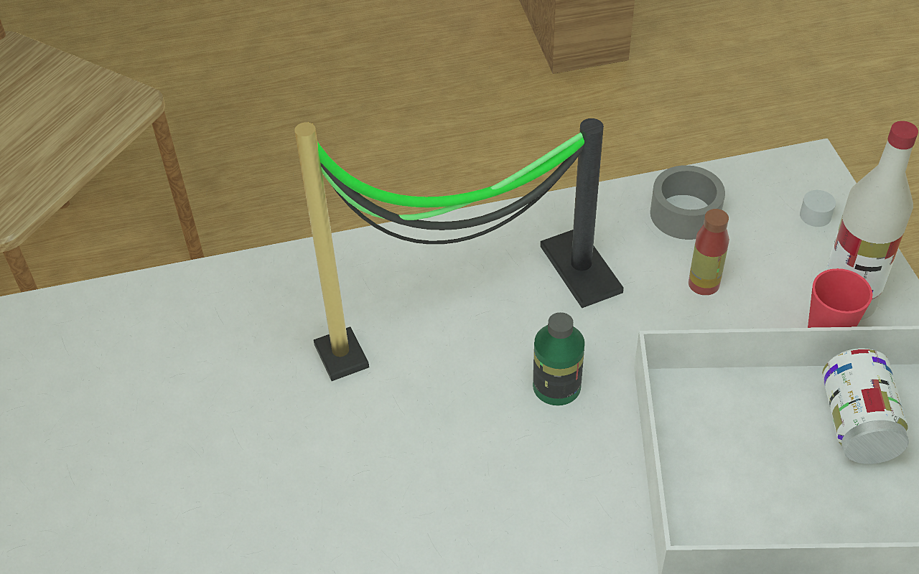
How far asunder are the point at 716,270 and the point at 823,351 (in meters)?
0.172

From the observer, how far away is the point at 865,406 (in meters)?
1.424

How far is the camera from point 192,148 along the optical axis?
2.808m

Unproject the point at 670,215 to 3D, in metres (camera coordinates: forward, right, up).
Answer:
(1.687, 0.289, 0.098)

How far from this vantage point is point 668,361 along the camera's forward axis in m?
1.551

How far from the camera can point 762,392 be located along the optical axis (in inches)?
60.40

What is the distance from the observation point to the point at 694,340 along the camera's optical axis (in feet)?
4.981

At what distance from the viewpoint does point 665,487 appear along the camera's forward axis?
1.449 meters

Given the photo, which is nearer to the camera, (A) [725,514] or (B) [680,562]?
(B) [680,562]

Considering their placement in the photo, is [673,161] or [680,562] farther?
[673,161]

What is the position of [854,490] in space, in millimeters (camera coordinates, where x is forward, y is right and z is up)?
(1441, 463, -238)

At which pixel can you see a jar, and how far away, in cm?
[865, 406], 142.4 cm

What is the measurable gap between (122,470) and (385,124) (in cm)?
150.3

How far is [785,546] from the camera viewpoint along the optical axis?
1.316 m

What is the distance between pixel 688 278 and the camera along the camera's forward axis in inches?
65.07

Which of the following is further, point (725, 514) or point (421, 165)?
point (421, 165)

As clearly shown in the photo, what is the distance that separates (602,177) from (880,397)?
1.349 m

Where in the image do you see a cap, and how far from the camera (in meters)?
[817,208], 1.701 meters

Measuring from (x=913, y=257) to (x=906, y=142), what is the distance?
122.3 cm
